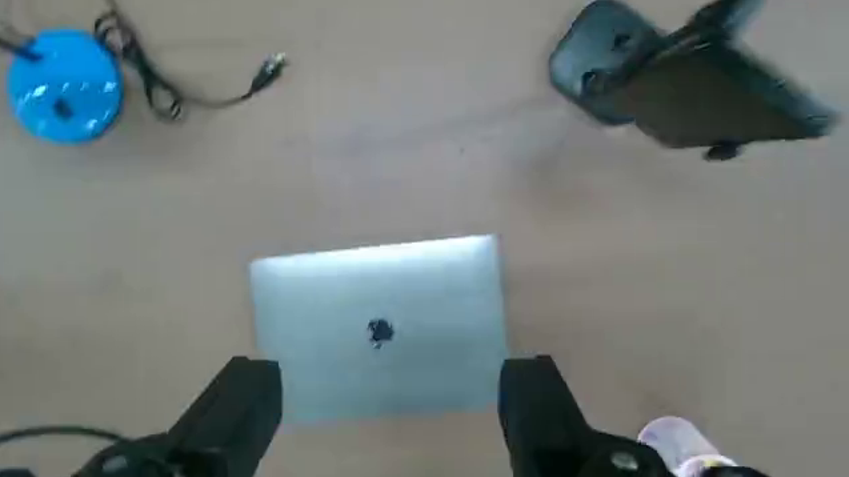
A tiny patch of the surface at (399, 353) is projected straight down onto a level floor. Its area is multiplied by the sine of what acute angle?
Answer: Roughly 89°.
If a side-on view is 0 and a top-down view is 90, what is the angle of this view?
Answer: Roughly 84°.
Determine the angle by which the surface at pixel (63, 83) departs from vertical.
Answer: Roughly 88°.
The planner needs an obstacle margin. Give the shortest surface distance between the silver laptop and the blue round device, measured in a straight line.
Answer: Roughly 0.243 m.
